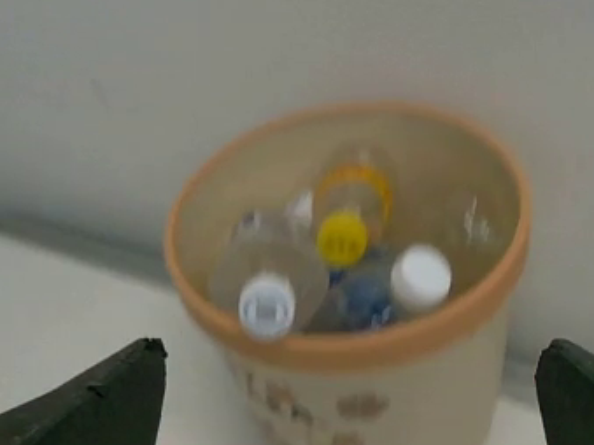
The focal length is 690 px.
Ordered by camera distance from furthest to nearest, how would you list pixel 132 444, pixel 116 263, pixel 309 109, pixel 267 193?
1. pixel 116 263
2. pixel 309 109
3. pixel 267 193
4. pixel 132 444

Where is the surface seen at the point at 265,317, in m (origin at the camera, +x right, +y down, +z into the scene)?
(-0.016, 0.051, 0.367)

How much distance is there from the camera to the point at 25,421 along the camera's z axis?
3.98 inches

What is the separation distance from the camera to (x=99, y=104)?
74.8 cm

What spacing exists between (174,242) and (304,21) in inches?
8.40

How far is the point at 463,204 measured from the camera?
53.0 centimetres

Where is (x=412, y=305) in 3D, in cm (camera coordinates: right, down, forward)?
(6.4, 4.6, 37.2)

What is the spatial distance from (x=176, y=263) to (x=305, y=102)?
0.734ft

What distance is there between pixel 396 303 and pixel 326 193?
0.410ft

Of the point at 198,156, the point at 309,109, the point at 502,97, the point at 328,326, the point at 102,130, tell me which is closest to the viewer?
the point at 328,326

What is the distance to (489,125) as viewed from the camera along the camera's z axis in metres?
0.524

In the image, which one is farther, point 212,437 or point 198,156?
point 198,156

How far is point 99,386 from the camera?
0.380 ft

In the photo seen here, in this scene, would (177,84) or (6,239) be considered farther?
(6,239)

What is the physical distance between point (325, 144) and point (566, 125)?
0.188 m

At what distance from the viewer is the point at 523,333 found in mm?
642

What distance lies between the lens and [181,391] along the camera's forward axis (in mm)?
676

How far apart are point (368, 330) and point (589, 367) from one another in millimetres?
274

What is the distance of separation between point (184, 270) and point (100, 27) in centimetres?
33.1

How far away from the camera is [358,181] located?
1.597 feet

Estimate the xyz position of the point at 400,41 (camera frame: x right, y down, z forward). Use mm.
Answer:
(78, -136, 519)

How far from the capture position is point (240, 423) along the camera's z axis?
63.7 centimetres

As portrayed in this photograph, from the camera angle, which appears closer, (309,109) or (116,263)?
(309,109)
